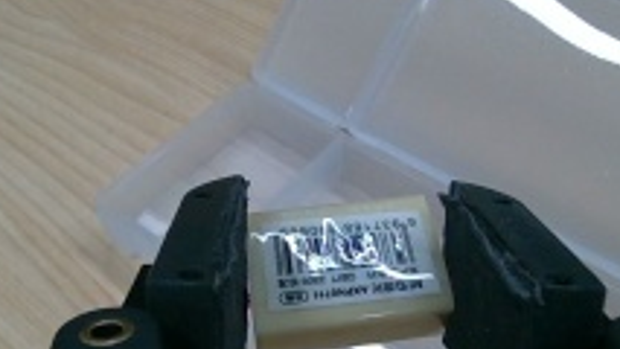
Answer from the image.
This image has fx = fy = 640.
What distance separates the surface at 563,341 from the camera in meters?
Around 0.072 m.
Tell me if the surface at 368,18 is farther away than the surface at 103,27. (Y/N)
N
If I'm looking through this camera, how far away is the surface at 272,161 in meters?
Close to 0.224 m.
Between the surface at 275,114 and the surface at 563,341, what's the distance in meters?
The distance is about 0.178 m.
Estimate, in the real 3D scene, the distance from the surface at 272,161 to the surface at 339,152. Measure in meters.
Estimated: 0.024 m.
